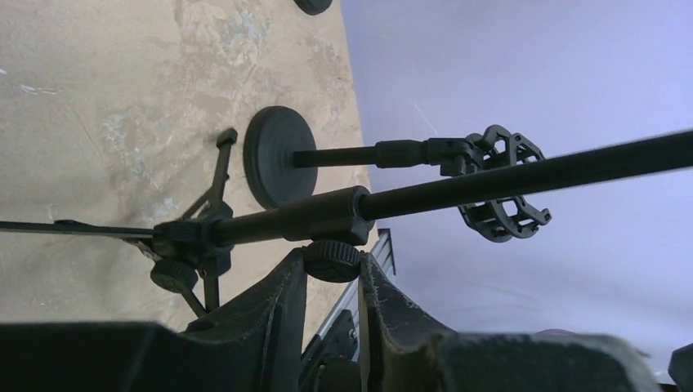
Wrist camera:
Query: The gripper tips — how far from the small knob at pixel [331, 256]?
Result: 2.4 cm in a straight line.
